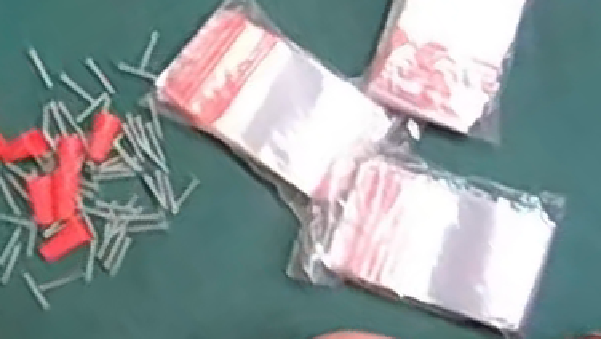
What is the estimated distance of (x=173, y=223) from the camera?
510 millimetres

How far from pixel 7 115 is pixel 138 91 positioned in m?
0.06

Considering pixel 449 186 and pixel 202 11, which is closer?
pixel 449 186

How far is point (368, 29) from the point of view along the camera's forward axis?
1.697 feet

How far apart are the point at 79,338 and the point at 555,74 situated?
25.6cm

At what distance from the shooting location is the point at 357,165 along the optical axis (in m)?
0.49

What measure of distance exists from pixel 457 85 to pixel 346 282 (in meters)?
0.10

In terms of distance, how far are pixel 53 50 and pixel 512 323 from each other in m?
0.26

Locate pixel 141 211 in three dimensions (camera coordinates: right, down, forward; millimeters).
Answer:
(-74, 20, 511)

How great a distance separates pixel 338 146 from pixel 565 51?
0.12 meters

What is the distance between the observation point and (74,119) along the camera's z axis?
1.727ft

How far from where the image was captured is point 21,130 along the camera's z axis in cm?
52.3

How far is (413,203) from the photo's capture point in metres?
0.48

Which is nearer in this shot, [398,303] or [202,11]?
[398,303]

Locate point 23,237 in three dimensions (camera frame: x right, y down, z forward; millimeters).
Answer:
(-130, 32, 517)

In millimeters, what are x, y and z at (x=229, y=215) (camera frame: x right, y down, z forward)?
(-33, 21, 509)

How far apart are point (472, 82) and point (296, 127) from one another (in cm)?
8.4

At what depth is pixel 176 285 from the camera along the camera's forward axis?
50.7 centimetres

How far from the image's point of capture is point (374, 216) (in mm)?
488

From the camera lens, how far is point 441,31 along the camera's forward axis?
49.2cm
